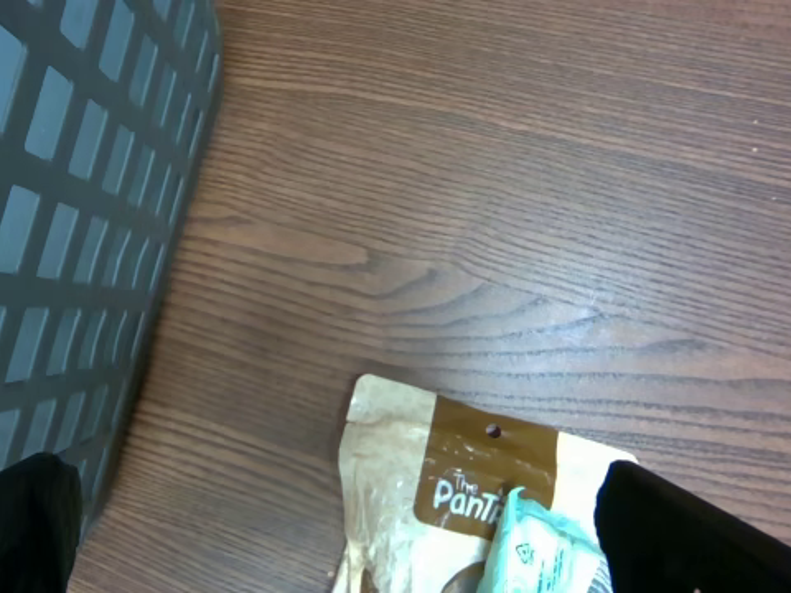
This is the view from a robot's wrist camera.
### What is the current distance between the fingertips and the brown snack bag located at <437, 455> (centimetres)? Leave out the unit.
19.0

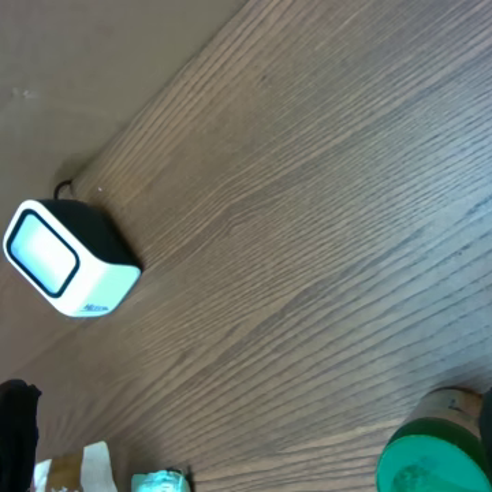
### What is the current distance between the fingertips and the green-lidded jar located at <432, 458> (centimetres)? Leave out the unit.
19.3

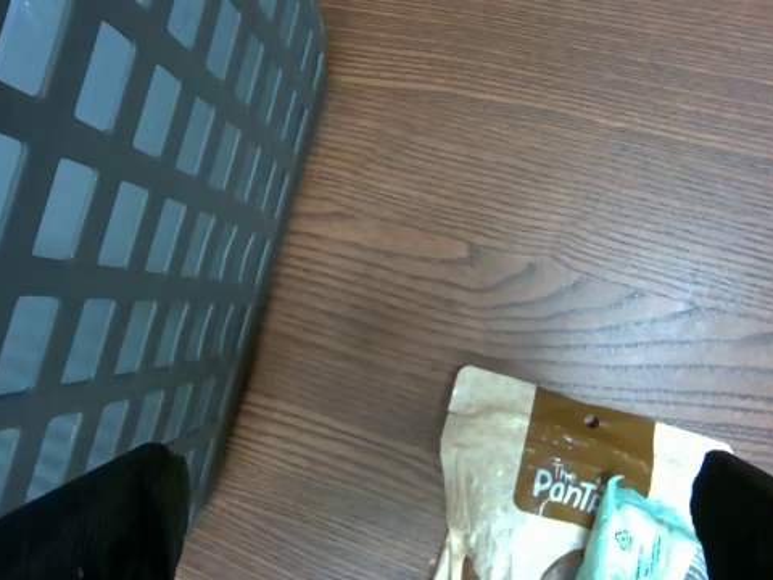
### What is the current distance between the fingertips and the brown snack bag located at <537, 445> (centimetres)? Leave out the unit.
19.5

